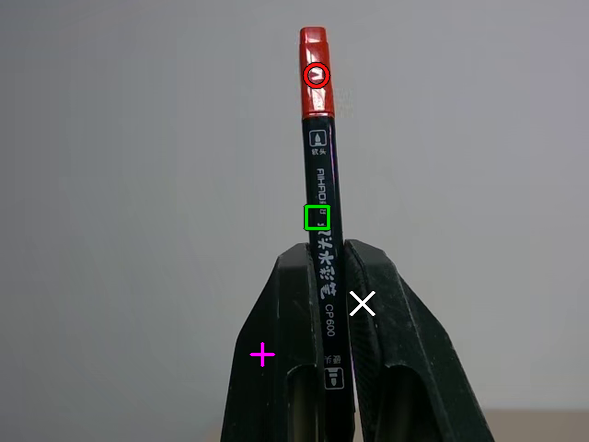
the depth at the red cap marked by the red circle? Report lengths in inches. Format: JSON {"estimate_in": 4.0}
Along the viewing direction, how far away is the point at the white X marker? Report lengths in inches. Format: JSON {"estimate_in": 2.8}
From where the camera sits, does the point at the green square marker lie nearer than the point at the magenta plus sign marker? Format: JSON {"estimate": false}
